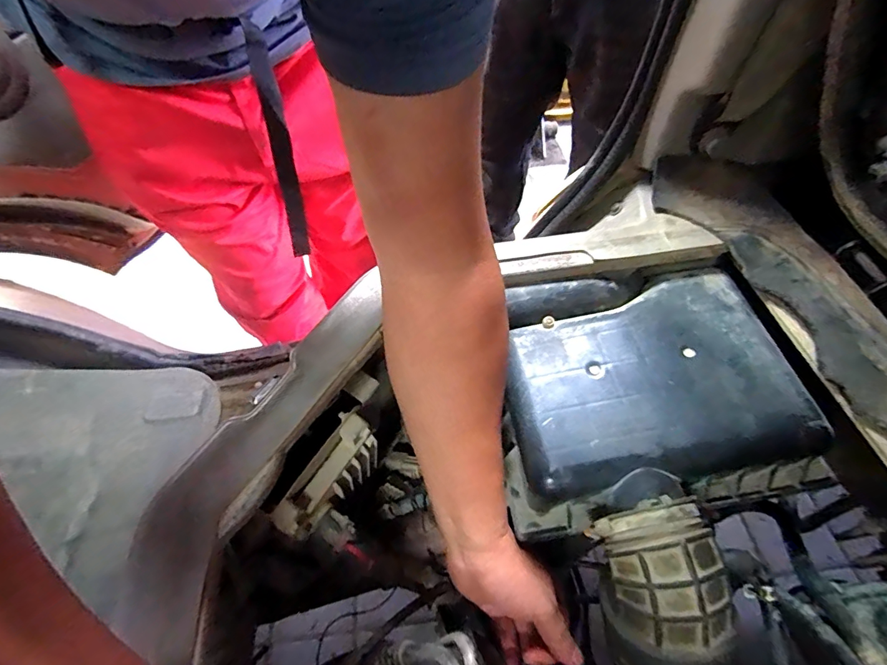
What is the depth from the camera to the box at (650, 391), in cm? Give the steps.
Edges: (510, 510), (820, 409)
Real span across the view ≈ 28.4 cm
Apparent span = √((820 − 510)² + (510 − 409)²) = 326 px
Focal length ≈ 450 px
Depth = focal length × real span / apparent span = 450 × 28.4 / 326 = 39.2 cm
